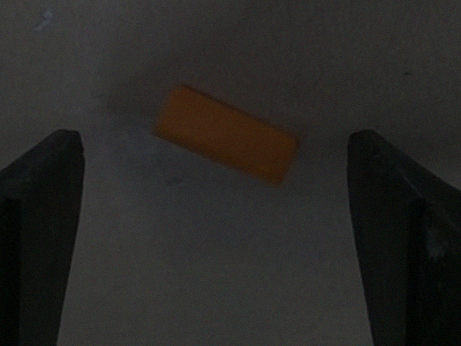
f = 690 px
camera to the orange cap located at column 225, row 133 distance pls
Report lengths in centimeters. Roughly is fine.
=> 15 cm.
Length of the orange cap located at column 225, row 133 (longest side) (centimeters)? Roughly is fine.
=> 3 cm.
